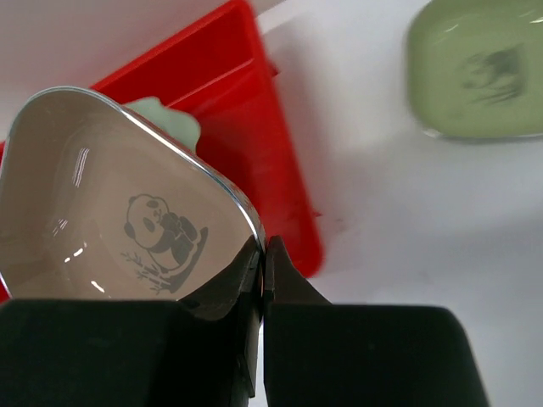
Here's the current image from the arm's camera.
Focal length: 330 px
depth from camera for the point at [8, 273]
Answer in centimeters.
Approx. 17.9 cm.

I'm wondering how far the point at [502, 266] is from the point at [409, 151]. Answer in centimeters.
Approx. 12.8 cm.

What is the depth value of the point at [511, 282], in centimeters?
Approx. 27.1 cm.

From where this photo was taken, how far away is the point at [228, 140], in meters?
Approx. 0.404 m.

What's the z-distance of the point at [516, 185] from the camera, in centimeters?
Approx. 28.2 cm.

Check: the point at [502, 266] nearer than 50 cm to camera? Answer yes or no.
Yes.

